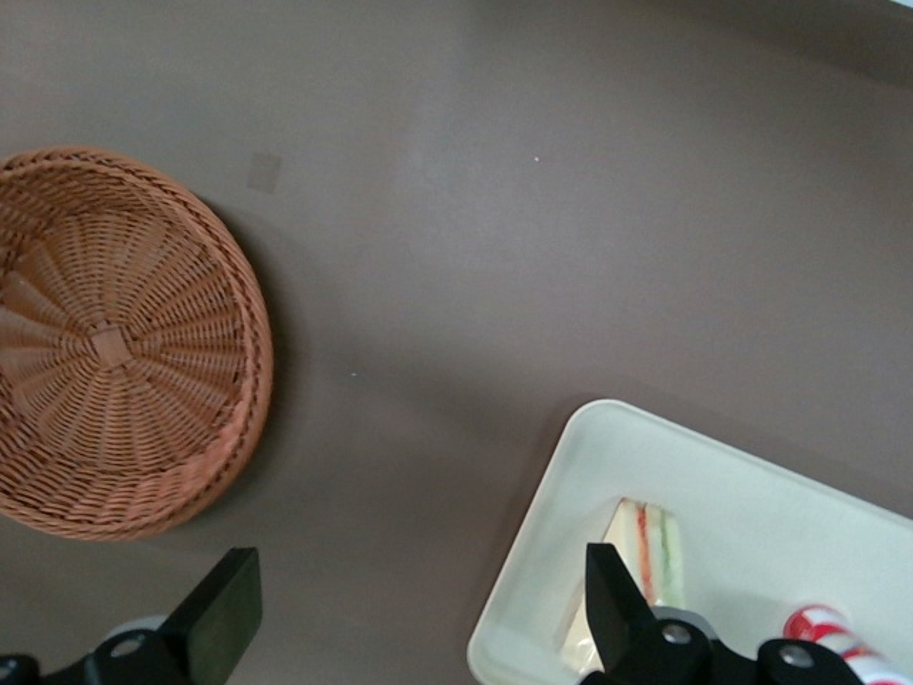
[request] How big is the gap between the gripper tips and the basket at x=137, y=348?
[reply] About 15.2 in
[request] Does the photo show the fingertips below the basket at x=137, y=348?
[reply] Yes
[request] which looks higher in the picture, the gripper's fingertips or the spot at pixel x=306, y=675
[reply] The gripper's fingertips
